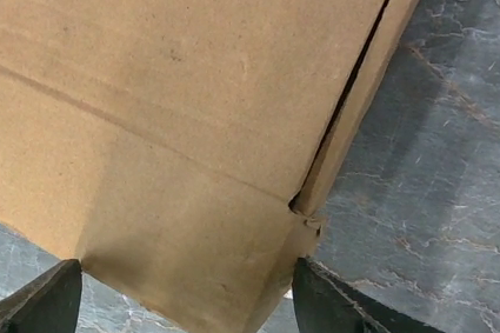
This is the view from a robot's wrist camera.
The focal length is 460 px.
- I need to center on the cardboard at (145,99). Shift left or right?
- Left
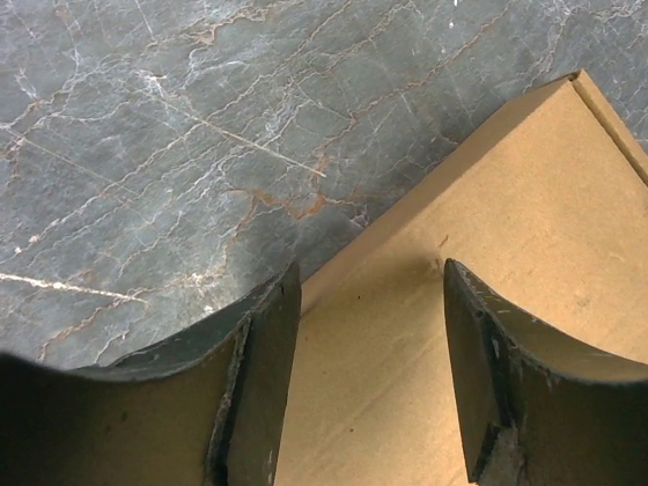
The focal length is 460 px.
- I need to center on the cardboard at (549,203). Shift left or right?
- Right
